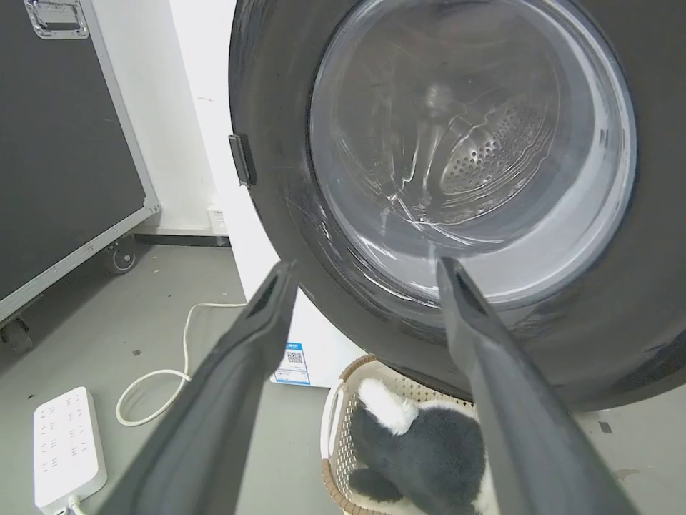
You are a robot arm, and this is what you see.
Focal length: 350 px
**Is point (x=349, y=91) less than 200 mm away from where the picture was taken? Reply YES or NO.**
NO

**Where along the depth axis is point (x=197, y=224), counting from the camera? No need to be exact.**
Its depth is about 1232 mm.

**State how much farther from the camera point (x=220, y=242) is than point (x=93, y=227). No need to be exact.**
Roughly 242 mm.

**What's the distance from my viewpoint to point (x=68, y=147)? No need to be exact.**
Looks like 910 mm.

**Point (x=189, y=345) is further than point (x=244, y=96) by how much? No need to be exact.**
Roughly 471 mm.

